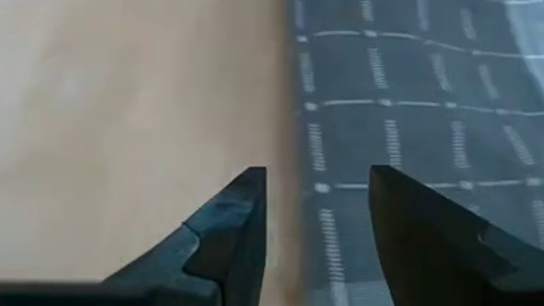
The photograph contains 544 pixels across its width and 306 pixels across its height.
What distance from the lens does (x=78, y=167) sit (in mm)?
183

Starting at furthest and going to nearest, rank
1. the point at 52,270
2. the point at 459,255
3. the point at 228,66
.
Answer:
the point at 228,66
the point at 52,270
the point at 459,255

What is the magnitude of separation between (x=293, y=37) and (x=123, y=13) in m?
0.082

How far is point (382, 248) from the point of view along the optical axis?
0.324ft

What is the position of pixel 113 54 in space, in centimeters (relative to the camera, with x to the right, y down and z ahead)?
(-7.1, -4.5, 20.4)

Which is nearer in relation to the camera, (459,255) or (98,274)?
(459,255)

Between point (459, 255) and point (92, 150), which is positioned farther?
point (92, 150)

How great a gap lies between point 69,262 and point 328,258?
9.4cm

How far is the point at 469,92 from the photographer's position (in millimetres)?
204

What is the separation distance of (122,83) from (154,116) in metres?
0.021

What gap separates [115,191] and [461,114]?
5.81 inches

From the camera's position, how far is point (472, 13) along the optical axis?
22.8 cm

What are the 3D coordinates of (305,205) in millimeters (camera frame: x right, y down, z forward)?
(13, 19, 172)

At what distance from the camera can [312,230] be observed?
167 millimetres

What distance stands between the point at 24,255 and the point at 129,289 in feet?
0.511

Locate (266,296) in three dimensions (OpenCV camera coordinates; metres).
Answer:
(-0.002, 0.054, 0.180)

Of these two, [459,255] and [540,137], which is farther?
[540,137]

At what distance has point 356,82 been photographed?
0.189 metres

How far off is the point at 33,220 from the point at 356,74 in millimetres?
139

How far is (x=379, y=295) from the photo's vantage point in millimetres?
158

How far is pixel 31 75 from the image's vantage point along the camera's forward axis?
0.634ft

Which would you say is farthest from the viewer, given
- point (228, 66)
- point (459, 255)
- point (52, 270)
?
point (228, 66)

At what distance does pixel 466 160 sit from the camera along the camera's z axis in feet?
0.616
